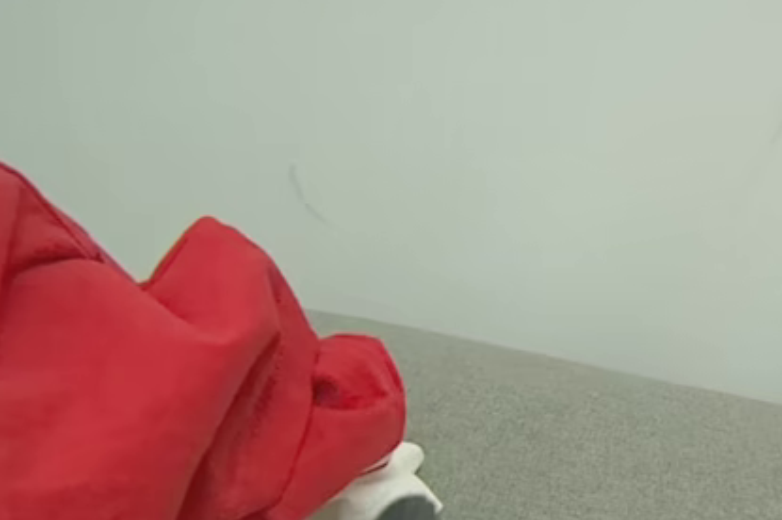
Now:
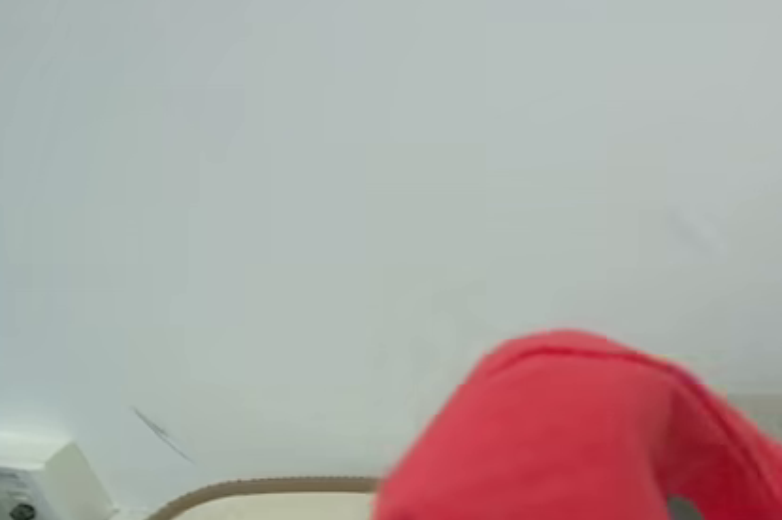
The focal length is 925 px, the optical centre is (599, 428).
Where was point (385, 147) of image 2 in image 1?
[53, 72]
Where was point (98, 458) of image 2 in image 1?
out of view
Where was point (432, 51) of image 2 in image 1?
[109, 3]
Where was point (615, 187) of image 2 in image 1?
[242, 146]
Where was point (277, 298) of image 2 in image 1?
out of view
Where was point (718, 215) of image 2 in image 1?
[321, 185]
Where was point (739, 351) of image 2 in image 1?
[326, 302]
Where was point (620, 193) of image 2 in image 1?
[246, 151]
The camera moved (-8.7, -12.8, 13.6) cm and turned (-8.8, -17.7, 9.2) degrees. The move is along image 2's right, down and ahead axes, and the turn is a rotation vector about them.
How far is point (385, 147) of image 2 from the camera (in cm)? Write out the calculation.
Same point in image 1: (53, 72)
Lens distortion: small
Corrected for the turn = (53, 72) rotated by (8.8, 17.7, -9.2) degrees = (312, 24)
Shift in y = 24 - 147 = -123 px
Pixels from centre = 24 - 428 = -404 px
Depth = (focal length * move down - pixels from centre * move ahead) / shift = (925 * (-12.8) - (-404) * 13.6) / (-123) = (-11840 - (-5494.4)) / (-123) = -6345.6 / (-123) = 51.6 cm
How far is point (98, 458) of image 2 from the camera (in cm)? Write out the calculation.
Same point in image 1: out of view, so can't triangulate
Depth by eye ≈ 74.4 cm
